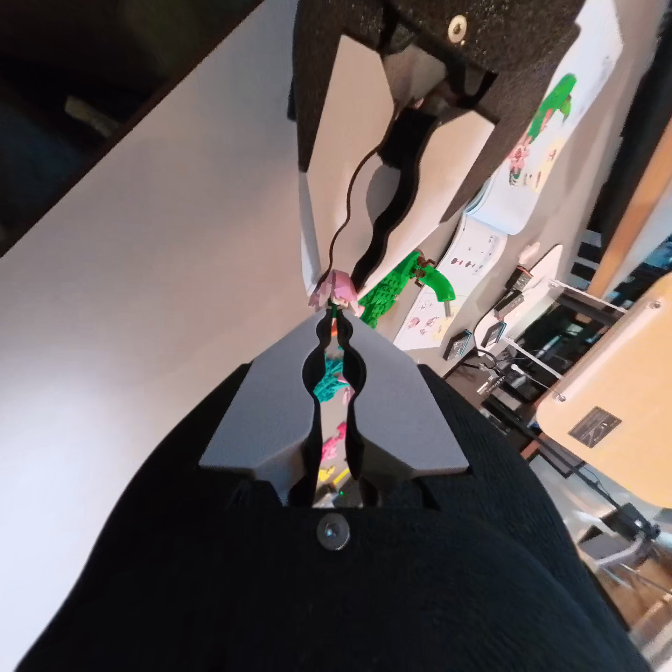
Need depth of the spot at (634, 444) from the camera. No need to be exact. 18 inches
What is the depth value of the spot at (69, 529)? No need to be exact. 10 inches
Can you measure the spot at (434, 197) to the spot at (121, 134)? No need to be exact. 6 inches
Can you tell if the spot at (641, 476) is more than 8 inches away from the camera? Write 1 for yes and 0 for no. 1
Quick sanity check: the spot at (462, 363) more than 48 inches out from the camera? Write 1 for yes and 0 for no. 0
Report the point-to-point distance between the spot at (462, 363) and the spot at (634, 444). No need to be exact. 12 inches
How far is the spot at (69, 529) to the spot at (499, 215)? No need to be exact. 21 inches
Quick one: depth of the spot at (499, 215)? No need to be exact. 13 inches
